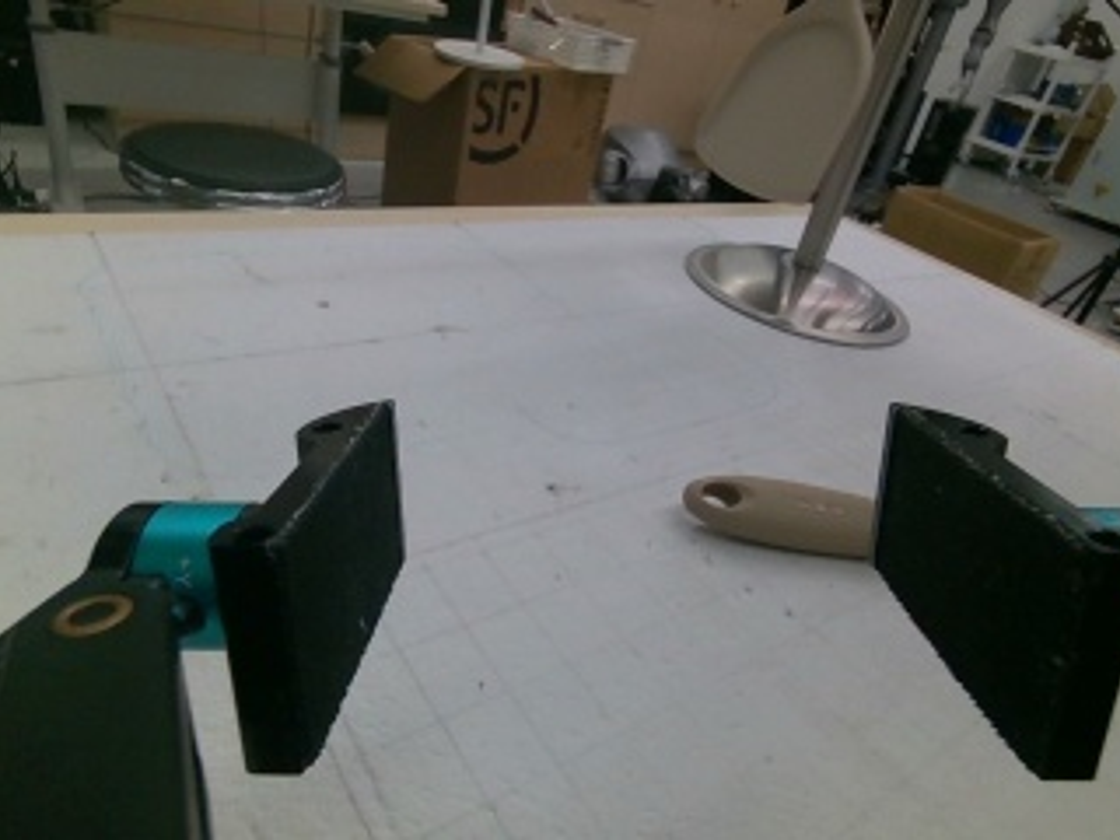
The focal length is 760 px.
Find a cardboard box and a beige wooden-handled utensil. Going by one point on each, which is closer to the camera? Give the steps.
Cardboard box: at (491, 131), depth ≈ 178.1 cm
Beige wooden-handled utensil: at (785, 516), depth ≈ 26.5 cm
Comparison: 26.5 < 178.1
Closer to the camera: beige wooden-handled utensil
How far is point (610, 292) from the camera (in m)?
0.435
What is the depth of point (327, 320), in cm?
34.2
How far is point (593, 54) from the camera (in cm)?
188.0
